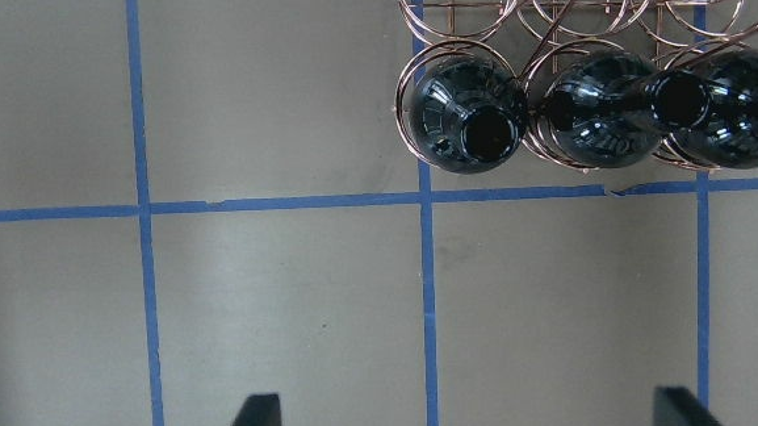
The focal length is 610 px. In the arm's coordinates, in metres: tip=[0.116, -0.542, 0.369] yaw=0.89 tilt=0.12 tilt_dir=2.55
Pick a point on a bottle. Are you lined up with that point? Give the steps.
Bottle: pixel (469, 112)
Spot straight below the gripper: (438, 247)
Offset right in the image ~ 0.012 m
Offset up in the image ~ 0.087 m
Image right, in the arm's axes = (cos(yaw), sin(yaw)) = (cos(0.89), sin(0.89)) = (0.629, 0.777)
Image up, in the arm's axes = (-sin(yaw), cos(yaw)) = (-0.777, 0.629)
Move = offset right * image right + offset up * image up = 0.012 * (0.629, 0.777) + 0.087 * (-0.777, 0.629) = (-0.060, 0.064) m
New position = tip + move = (0.116, -0.542) + (-0.060, 0.064) = (0.056, -0.478) m
Distance to move = sqrt((-0.060)**2 + 0.064**2) = 0.088 m
Lined up (within 0.02 m)? 0.088 >= 0.02, so no
